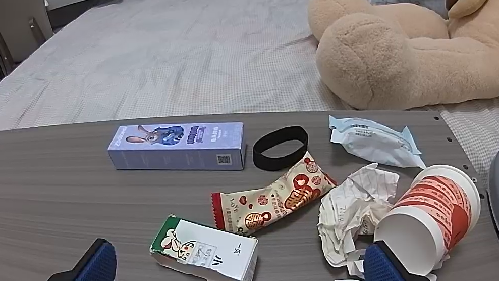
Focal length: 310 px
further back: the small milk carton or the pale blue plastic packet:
The pale blue plastic packet
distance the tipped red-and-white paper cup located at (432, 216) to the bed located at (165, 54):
0.781 metres
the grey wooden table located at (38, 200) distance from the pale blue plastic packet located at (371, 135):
0.389 metres
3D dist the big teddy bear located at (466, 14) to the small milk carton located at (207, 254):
0.892 metres
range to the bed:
0.803 metres
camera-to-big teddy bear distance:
0.622 metres
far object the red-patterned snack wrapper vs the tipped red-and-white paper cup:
The red-patterned snack wrapper
